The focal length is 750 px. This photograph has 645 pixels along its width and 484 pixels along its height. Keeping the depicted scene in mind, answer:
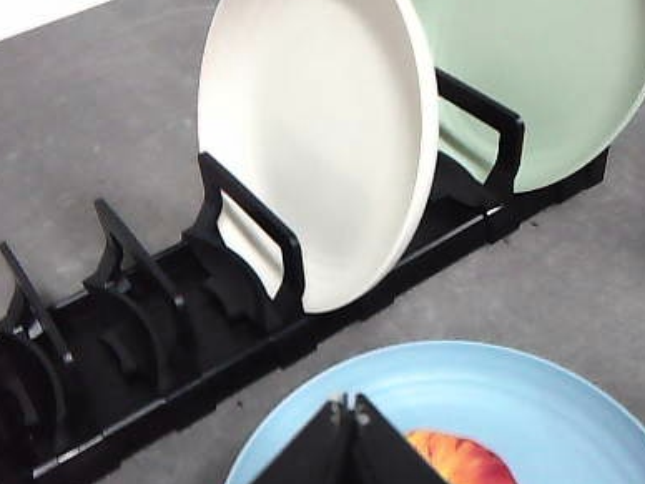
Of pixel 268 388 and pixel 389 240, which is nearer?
pixel 389 240

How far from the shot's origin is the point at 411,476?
9.7 centimetres

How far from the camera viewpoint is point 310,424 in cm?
11.6

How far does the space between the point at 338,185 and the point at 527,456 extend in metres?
0.170

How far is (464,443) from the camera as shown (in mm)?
284

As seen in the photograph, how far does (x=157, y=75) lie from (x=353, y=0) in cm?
32.3

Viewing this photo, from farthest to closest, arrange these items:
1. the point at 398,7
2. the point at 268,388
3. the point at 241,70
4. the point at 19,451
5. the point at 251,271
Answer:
the point at 241,70 > the point at 251,271 > the point at 268,388 > the point at 19,451 > the point at 398,7

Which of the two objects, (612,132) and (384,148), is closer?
(384,148)

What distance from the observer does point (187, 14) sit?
0.751 m

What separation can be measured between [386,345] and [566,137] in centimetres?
16.4

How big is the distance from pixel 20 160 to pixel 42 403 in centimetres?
26.4

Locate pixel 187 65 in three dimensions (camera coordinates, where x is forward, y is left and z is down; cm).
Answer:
(67.6, 11.9, -15.5)

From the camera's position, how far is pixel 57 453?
1.180 feet

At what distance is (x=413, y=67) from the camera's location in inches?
13.31

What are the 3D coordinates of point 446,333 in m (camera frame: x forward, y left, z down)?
(0.418, -0.069, 0.051)

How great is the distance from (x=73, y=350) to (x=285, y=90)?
0.621 ft

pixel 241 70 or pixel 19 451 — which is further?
pixel 241 70

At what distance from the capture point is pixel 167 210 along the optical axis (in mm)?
530

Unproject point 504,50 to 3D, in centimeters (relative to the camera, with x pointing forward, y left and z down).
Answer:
(48.9, -11.8, -12.3)

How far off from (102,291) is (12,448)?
10.7cm

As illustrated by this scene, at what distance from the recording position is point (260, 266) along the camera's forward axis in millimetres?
435

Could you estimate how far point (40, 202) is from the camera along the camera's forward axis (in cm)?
55.0

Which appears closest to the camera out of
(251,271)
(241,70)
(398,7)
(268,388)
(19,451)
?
(398,7)
